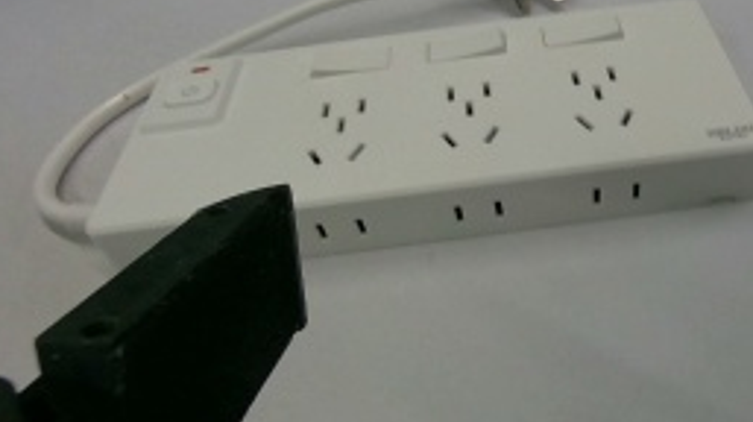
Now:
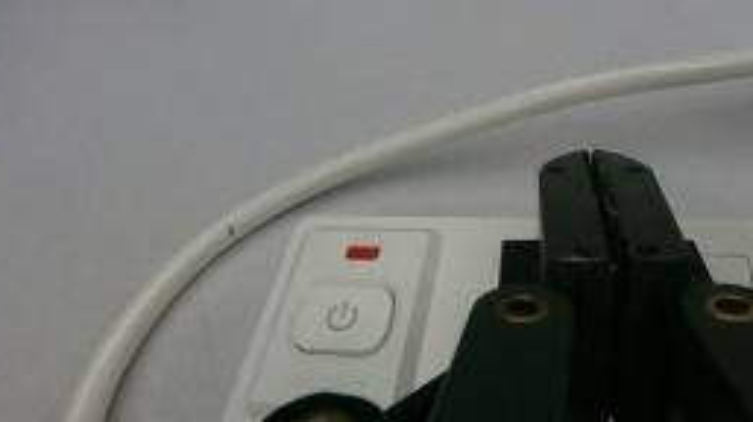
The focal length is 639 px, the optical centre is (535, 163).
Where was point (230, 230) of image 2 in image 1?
[125, 97]
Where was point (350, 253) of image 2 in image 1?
[193, 70]
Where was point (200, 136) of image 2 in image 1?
[101, 64]
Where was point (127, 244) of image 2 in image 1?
[58, 118]
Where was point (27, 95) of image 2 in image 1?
out of view
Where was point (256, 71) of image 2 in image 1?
[136, 29]
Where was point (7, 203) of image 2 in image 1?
out of view
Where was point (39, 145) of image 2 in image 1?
out of view
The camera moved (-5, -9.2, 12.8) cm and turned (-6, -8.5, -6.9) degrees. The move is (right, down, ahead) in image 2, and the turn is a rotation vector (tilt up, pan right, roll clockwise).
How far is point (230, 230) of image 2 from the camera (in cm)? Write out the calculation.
Match in image 1: (125, 97)
Lens distortion: small
With the camera's turn undone = (125, 97) rotated by (6, 8.5, 6.9) degrees = (255, -5)
Parallax in y = -5 − 230 = -235 px
Pixels from centre = -5 − 163 = -168 px
Depth = (focal length × move down − pixels from centre × move ahead) ÷ parallax = (639 × (-9.2) − (-168) × 12.8) ÷ (-235) = (-5878.8 − (-2150.4)) ÷ (-235) = -3728.4 ÷ (-235) = 15.9 cm
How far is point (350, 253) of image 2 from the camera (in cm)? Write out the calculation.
Match in image 1: (193, 70)
Lens distortion: small
With the camera's turn undone = (193, 70) rotated by (6, 8.5, 6.9) degrees = (317, -25)
Parallax in y = -25 − 253 = -278 px
Pixels from centre = -25 − 163 = -188 px
Depth = (focal length × move down − pixels from centre × move ahead) ÷ parallax = (639 × (-9.2) − (-188) × 12.8) ÷ (-278) = (-5878.8 − (-2406.4)) ÷ (-278) = -3472.4 ÷ (-278) = 12.5 cm
